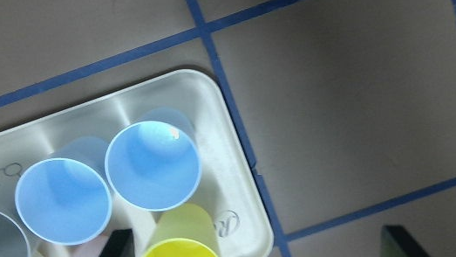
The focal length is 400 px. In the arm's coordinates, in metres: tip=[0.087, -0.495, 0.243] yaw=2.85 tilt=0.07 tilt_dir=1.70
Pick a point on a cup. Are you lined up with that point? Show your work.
Cup: pixel (153, 161)
Going straight down, the gripper lands at: (230, 104)
Error right in the image: about -0.078 m
Error up in the image: about -0.052 m
Image right, in the arm's axes = (cos(yaw), sin(yaw)) = (cos(2.85), sin(2.85)) = (-0.958, 0.287)
Image up, in the arm's axes = (-sin(yaw), cos(yaw)) = (-0.287, -0.958)
Move = error right * image right + error up * image up = -0.078 * (-0.958, 0.287) + (-0.052) * (-0.287, -0.958) = (0.090, 0.027) m
Goal = tip + move = (0.087, -0.495) + (0.090, 0.027) = (0.177, -0.468) m
Distance to move = sqrt(0.090^2 + 0.027^2) = 0.094 m
Lined up (within 0.02 m)? 0.094 >= 0.02, so no
